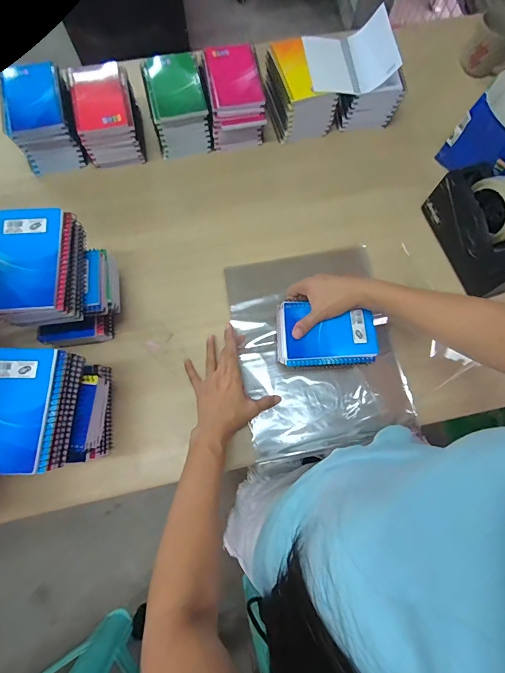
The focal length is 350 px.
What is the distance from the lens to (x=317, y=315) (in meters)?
0.479

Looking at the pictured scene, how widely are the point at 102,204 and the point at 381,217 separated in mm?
502

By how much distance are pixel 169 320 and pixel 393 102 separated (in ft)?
1.901

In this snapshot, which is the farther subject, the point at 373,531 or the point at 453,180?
the point at 453,180

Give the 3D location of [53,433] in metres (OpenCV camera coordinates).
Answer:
(-0.214, 0.104, 0.374)

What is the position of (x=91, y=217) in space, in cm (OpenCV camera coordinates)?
(-28.9, -21.4, 62.4)

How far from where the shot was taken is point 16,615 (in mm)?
1380

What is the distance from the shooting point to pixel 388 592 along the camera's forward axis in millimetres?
166

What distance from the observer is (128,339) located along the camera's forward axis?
0.570 metres

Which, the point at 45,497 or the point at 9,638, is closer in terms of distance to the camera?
the point at 45,497

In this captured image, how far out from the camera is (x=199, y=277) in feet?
1.987

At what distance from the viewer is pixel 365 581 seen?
17.4cm

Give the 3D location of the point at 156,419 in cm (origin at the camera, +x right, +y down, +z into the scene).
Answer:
(-15.3, 13.2, 55.1)

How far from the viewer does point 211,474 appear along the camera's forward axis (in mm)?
418

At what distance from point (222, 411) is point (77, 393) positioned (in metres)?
0.185

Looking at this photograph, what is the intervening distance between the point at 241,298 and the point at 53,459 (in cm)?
36.2

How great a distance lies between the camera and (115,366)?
0.562 m

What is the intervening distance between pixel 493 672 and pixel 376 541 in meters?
0.063

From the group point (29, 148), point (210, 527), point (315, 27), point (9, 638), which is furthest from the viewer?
point (315, 27)

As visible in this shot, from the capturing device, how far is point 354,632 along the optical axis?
161 mm

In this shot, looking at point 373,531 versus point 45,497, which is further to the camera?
point 45,497

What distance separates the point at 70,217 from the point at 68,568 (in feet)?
5.491

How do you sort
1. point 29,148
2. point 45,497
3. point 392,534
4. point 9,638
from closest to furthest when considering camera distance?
point 392,534 → point 45,497 → point 29,148 → point 9,638
